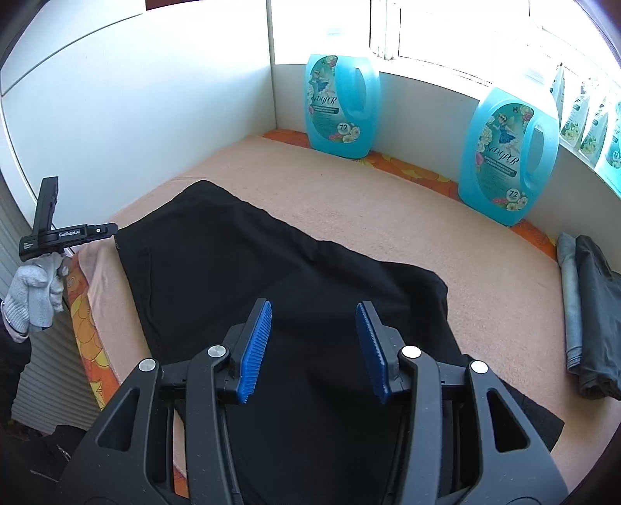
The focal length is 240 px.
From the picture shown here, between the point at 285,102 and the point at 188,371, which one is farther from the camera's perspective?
the point at 285,102

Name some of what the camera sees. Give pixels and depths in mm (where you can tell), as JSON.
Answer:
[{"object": "blue detergent bottles", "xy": [344, 105], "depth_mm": 395}, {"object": "folded grey clothes", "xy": [590, 311]}, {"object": "black pants", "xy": [248, 280], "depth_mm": 255}]

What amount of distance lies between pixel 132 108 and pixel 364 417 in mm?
576

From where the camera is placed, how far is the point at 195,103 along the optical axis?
41.1cm

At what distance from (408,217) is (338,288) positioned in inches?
6.60

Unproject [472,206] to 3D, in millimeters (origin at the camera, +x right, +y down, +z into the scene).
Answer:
(286, -70, 354)

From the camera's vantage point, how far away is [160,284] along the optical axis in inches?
9.83

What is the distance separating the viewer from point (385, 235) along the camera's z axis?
0.308 m

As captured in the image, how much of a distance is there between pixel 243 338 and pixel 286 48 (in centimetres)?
69.4

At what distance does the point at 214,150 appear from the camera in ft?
1.705

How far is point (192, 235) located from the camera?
30.9 cm

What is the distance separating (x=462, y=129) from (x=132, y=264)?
58.5cm

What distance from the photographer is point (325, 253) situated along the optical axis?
27.7 cm

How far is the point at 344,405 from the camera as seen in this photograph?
0.168m

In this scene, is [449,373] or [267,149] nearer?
[449,373]

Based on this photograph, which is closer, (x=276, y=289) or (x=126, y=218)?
(x=276, y=289)

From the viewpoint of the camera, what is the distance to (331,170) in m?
0.426

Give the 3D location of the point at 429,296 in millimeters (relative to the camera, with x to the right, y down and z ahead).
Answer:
(120, 52, 218)
